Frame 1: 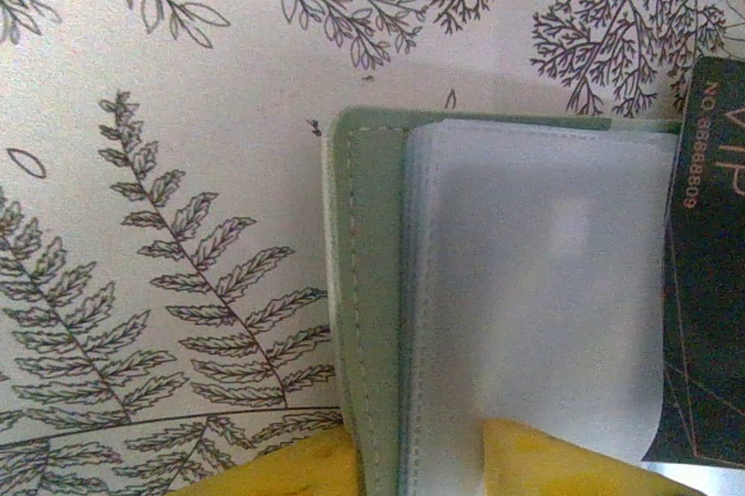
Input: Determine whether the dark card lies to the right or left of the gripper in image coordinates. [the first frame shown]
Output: right
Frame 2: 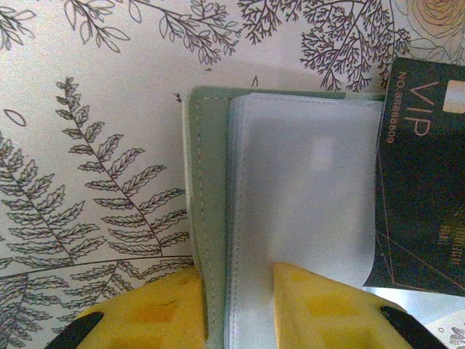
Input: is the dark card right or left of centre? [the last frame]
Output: right
